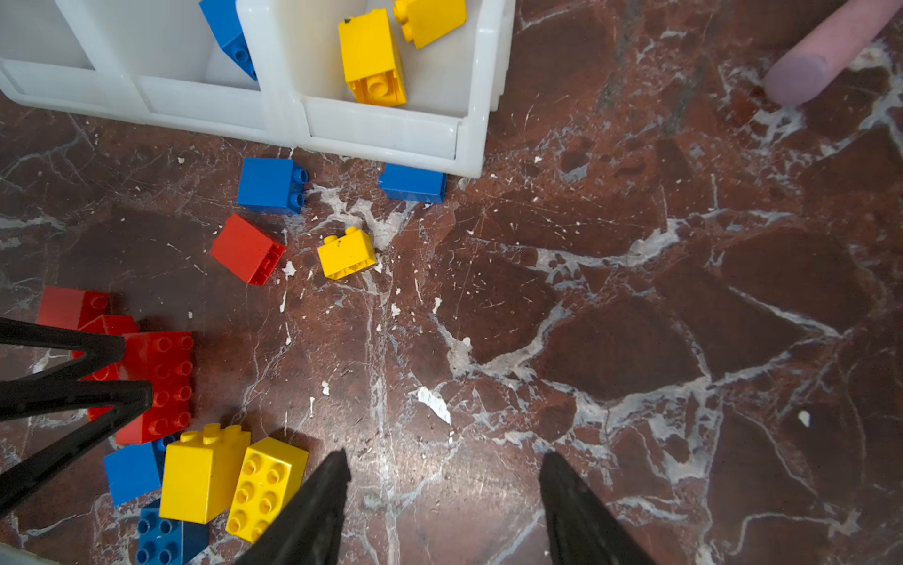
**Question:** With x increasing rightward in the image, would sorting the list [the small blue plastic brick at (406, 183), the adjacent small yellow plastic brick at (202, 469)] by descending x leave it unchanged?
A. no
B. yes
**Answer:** B. yes

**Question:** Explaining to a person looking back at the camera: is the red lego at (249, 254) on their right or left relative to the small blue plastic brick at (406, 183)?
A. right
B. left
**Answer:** A. right

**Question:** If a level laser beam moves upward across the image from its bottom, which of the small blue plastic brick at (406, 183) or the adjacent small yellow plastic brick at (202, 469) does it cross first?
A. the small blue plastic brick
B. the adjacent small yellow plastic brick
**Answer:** B. the adjacent small yellow plastic brick

